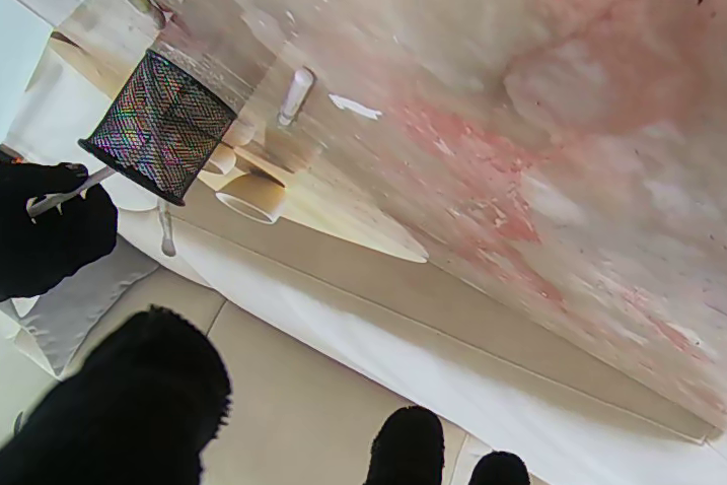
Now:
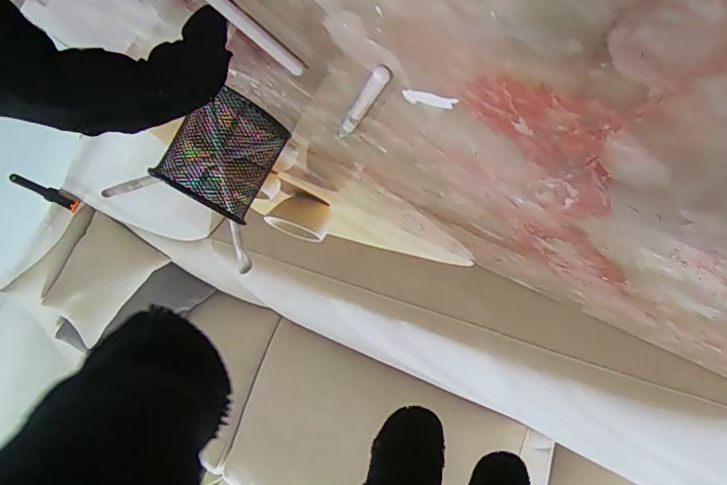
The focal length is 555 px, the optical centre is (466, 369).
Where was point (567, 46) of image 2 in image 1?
[470, 82]
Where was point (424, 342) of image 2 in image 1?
[371, 337]
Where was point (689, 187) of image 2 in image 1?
[602, 229]
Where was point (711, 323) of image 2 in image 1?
[642, 349]
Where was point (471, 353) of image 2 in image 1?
[418, 352]
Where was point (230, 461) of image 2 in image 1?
hidden
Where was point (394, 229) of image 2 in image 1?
[349, 219]
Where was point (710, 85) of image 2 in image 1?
[604, 142]
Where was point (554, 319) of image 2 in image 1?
[502, 324]
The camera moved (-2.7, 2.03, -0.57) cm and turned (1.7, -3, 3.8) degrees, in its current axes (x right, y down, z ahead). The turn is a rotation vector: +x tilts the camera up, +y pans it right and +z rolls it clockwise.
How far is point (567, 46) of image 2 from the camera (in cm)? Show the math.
In image 1: (470, 82)
Lens distortion: small
Without the rotation = (470, 82) rotated by (-1.7, 3, -3.8) degrees = (481, 102)
Disparity in x = 481 - 567 = -86 px
Pixels from centre = 481 - 466 = 15 px
Depth = (focal length · move right - pixels from centre · move ahead) / disparity = (555 · (-2.7) - 15 · (-0.57)) / (-86) = (-1498.5 - (-8.55)) / (-86) = -1489.95 / (-86) = 17.3 cm
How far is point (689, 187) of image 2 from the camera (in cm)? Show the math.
In image 1: (602, 229)
Lens distortion: small
Without the rotation = (602, 229) rotated by (-1.7, 3, -3.8) degrees = (623, 235)
Disparity in x = 623 - 689 = -66 px
Pixels from centre = 623 - 466 = 157 px
Depth = (focal length · move right - pixels from centre · move ahead) / disparity = (555 · (-2.7) - 157 · (-0.57)) / (-66) = (-1498.5 - (-89.49)) / (-66) = -1409.01 / (-66) = 21.3 cm
